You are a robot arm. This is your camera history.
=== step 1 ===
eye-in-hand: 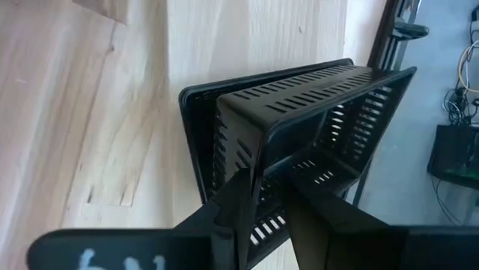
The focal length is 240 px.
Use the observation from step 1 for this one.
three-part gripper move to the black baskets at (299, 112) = 1.7 centimetres right; 2.7 centimetres up; 1.2 centimetres forward.
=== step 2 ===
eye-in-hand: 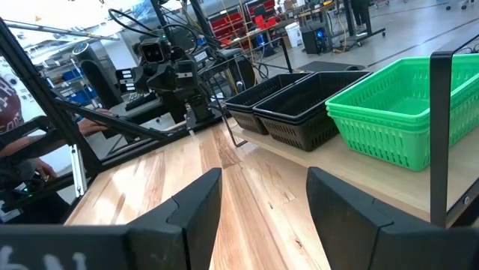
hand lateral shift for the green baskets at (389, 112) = 13.0 centimetres right.
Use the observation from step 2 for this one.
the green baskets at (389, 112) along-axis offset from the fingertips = 12.5 centimetres.
